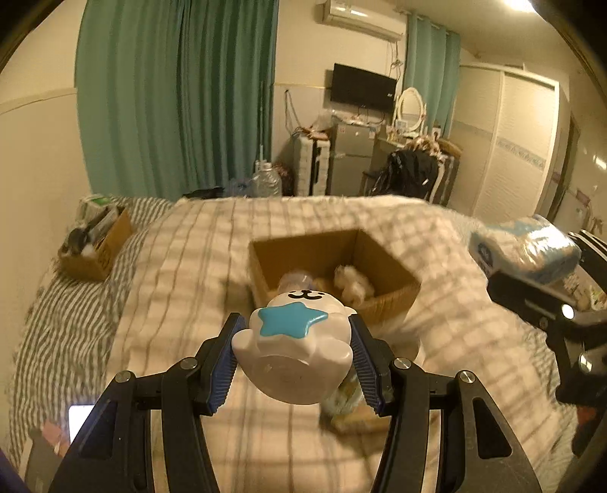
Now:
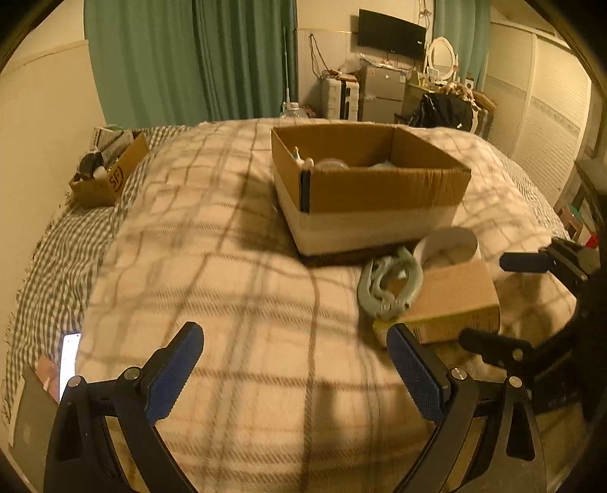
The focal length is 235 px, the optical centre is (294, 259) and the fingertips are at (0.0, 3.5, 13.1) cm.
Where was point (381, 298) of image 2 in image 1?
[337, 403]
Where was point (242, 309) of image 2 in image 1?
[242, 421]
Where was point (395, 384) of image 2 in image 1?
[348, 457]
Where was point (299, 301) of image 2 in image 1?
[279, 411]
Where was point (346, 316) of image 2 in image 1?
[311, 415]
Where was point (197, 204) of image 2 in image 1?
[188, 317]
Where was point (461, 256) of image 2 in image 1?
[408, 354]
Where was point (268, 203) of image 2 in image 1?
[246, 312]
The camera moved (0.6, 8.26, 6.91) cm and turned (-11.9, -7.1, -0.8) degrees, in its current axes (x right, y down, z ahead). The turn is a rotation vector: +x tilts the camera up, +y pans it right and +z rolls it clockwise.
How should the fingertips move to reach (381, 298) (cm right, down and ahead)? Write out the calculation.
Match in image 1: (337, 403)
Lens distortion: too large to triangulate
Estimated depth ≈ 18.7 cm
Right of the camera ≈ 7.4 cm
Down from the camera ≈ 3.3 cm
From the fingertips = (right, down, depth) - fingertips = (7.4, 3.3, 18.7) - (0.0, 3.5, 13.1) = (7.4, -0.2, 5.6) cm
Would closing now pinch that exact spot? no
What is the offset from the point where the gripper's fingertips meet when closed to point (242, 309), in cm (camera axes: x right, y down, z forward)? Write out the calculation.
Match in image 1: (242, 421)
Lens distortion: too large to triangulate
Estimated depth ≈ 15.3 cm
Right of the camera ≈ -3.5 cm
Down from the camera ≈ 3.4 cm
From the fingertips = (right, down, depth) - fingertips = (-3.5, 3.4, 15.3) - (0.0, 3.5, 13.1) = (-3.5, -0.1, 2.2) cm
Would closing now pinch that exact spot? no
